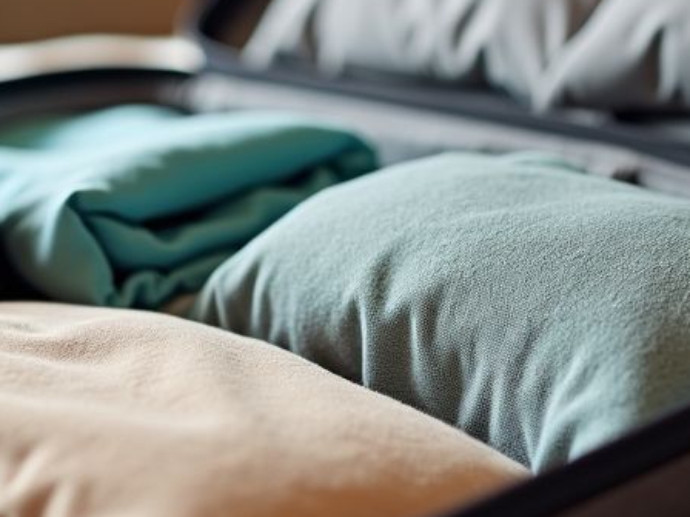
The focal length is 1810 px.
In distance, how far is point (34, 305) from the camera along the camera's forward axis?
0.92 meters

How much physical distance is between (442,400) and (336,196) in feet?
0.59

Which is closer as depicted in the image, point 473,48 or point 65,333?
point 65,333

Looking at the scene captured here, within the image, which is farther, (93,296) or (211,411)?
(93,296)

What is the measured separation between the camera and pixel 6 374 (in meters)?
0.74

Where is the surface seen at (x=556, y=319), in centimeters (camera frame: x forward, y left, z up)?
(82, -9, -3)

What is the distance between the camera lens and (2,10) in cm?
323

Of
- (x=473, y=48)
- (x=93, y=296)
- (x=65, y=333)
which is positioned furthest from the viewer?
(x=473, y=48)

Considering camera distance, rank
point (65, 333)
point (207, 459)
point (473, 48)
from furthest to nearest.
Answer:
1. point (473, 48)
2. point (65, 333)
3. point (207, 459)

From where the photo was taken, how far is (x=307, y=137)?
114 cm

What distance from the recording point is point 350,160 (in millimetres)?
1184

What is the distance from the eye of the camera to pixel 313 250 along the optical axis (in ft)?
3.03

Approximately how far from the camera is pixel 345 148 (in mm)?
1177

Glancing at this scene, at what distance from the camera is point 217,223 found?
1058 mm

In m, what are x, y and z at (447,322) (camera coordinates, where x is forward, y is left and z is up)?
(0.84, -0.05, -0.03)

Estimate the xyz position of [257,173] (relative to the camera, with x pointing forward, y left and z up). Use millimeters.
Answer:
(1105, 53, 52)

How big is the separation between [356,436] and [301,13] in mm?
805

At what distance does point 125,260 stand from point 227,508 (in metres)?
0.41

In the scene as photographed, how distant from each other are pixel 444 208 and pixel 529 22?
1.42ft

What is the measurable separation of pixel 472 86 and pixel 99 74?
11.6 inches

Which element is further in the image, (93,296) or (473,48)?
(473,48)

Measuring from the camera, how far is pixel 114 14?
3375 mm

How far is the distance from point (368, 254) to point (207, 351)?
138 mm
